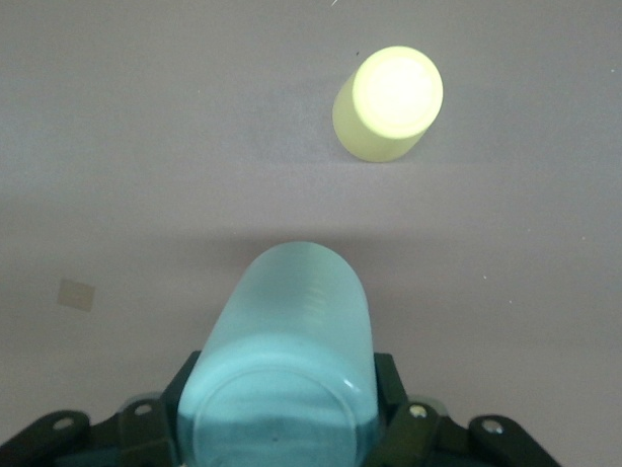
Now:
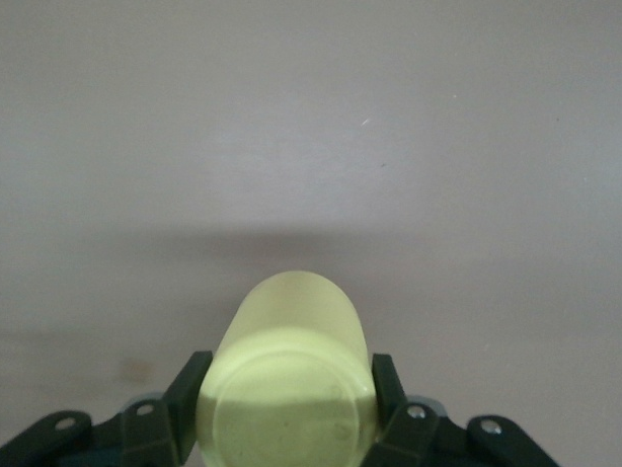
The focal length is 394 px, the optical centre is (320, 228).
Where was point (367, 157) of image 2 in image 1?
[336, 44]
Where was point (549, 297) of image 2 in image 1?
[561, 216]
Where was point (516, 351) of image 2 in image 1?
[519, 281]
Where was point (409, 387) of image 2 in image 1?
[389, 320]
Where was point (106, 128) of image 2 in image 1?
[36, 12]
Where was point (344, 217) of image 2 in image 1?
[310, 116]
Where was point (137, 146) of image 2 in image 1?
[71, 34]
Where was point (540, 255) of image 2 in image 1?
[549, 165]
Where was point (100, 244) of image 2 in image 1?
[35, 148]
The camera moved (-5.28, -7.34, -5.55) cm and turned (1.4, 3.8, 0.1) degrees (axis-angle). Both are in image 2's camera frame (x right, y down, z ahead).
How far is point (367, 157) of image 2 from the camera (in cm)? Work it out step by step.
Same point in image 1: (336, 44)
Lens distortion: small
Without the rotation = (336, 44) rotated by (-1.4, -3.8, -0.1) degrees = (310, 56)
Disparity in y = 56 − 157 = -101 px
Pixels from centre = 56 − 228 = -172 px
Depth = (focal length × move down − pixels from centre × move ahead) / disparity = (394 × (-7.34) − (-172) × (-5.55)) / (-101) = (-2891.96 − 954.6) / (-101) = -3846.56 / (-101) = 38.1 cm
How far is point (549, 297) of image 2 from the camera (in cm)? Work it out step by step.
Same point in image 1: (561, 216)
Lens distortion: small
Without the rotation = (561, 216) rotated by (-1.4, -3.8, -0.1) degrees = (526, 226)
Disparity in y = 226 − 297 = -71 px
Pixels from centre = 226 − 228 = -2 px
Depth = (focal length × move down − pixels from centre × move ahead) / disparity = (394 × (-7.34) − (-2) × (-5.55)) / (-71) = (-2891.96 − 11.1) / (-71) = -2903.06 / (-71) = 40.9 cm
